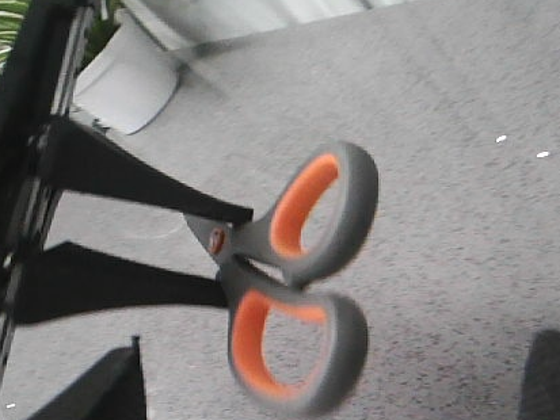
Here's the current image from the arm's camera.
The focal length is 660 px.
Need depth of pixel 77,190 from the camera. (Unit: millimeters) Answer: 244 mm
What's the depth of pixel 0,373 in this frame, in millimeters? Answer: 244 mm
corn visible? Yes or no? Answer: no
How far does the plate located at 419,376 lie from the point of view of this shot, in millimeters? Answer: I can't spot any plate.
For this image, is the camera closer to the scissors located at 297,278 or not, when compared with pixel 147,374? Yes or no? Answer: yes
